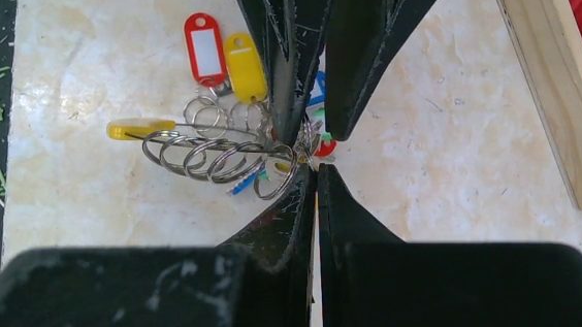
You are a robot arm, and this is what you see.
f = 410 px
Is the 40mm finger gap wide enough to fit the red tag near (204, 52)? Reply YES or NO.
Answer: YES.
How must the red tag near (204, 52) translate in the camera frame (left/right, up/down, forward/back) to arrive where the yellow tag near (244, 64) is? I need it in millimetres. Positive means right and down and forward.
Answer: 26, 8, 1
